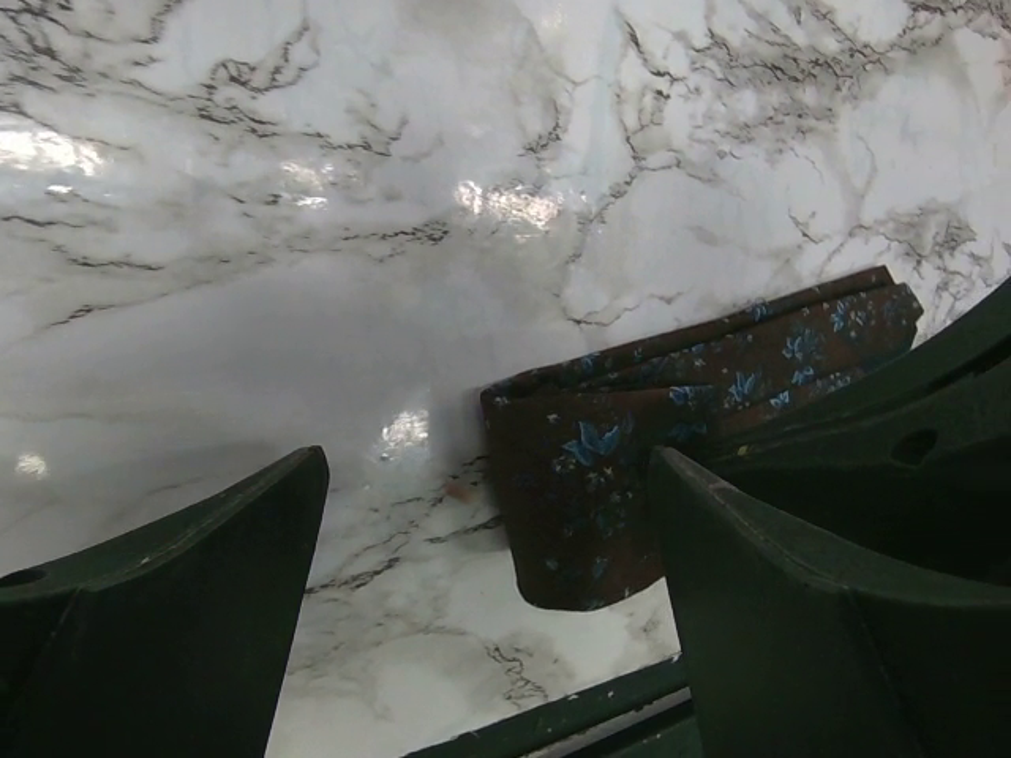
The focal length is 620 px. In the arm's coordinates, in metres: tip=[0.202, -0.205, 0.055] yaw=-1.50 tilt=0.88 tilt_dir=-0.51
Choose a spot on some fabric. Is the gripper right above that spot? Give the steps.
Fabric: pixel (574, 427)
Where the gripper would land: (407, 428)
Error right in the picture ≈ 0.029 m
Error up in the picture ≈ 0.005 m
Picture right, in the arm's axes = (cos(yaw), sin(yaw)) = (cos(-1.50), sin(-1.50)) = (0.071, -0.997)
Picture up, in the arm's axes = (-sin(yaw), cos(yaw)) = (0.997, 0.071)
Move = error right * picture right + error up * picture up = 0.029 * (0.071, -0.997) + 0.005 * (0.997, 0.071) = (0.007, -0.029) m
New position = tip + move = (0.202, -0.205) + (0.007, -0.029) = (0.209, -0.234) m
Length of the move = sqrt(0.007^2 + (-0.029)^2) = 0.030 m
Lined up (within 0.02 m)? 0.030 >= 0.02, so no
